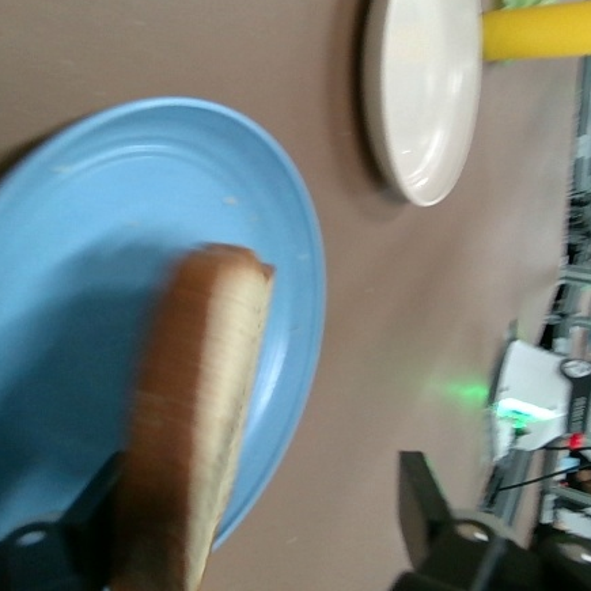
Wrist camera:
The gripper, to aim squarely at the bread slice located at x=194, y=386, must move in the image up.
The gripper, to aim squarely at the plate located at x=41, y=299, must move in the image up.
Depth-wise, along the approach, the plate located at x=41, y=299 lies in front of the fingers by thirteen millimetres.
I need to move sideways to line up with the plate located at x=41, y=299, and the move is seventy-six millimetres to the left.
With the gripper as reference, the bread slice located at x=194, y=386 sits to the left.
